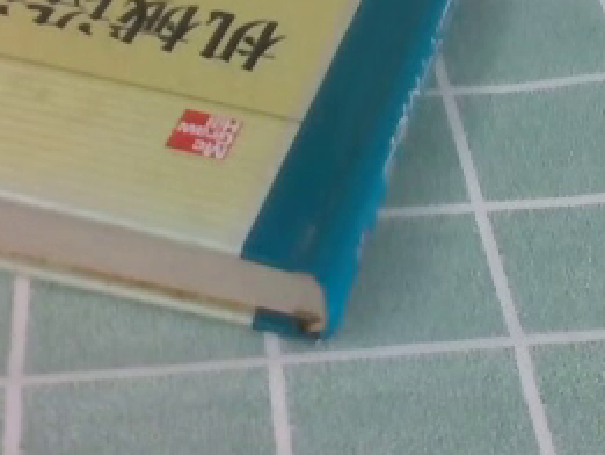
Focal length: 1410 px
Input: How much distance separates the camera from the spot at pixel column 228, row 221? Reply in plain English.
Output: The distance from the camera to the spot at pixel column 228, row 221 is 0.285 meters.
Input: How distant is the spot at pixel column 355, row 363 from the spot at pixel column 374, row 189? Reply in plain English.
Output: Measured point to point, the spot at pixel column 374, row 189 and the spot at pixel column 355, row 363 are 0.038 meters apart.
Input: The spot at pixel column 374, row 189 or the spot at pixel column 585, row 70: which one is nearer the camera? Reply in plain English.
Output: Between the spot at pixel column 585, row 70 and the spot at pixel column 374, row 189, the nearer to the camera turns out to be the spot at pixel column 374, row 189.
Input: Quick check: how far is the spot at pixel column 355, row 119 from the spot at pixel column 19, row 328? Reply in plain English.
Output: Between the spot at pixel column 355, row 119 and the spot at pixel column 19, row 328, the distance is 0.082 meters.
